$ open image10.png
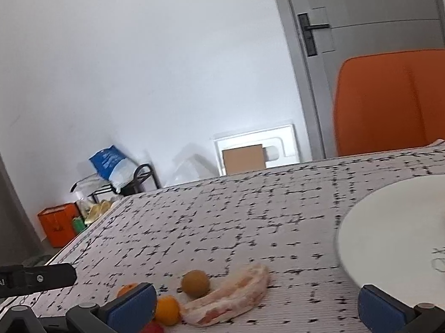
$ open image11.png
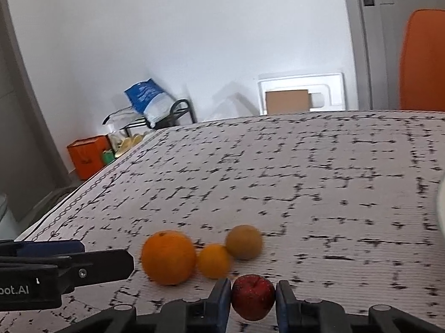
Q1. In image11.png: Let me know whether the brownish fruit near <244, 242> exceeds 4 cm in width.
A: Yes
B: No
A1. B

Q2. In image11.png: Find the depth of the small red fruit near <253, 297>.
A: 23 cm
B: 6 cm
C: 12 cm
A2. C

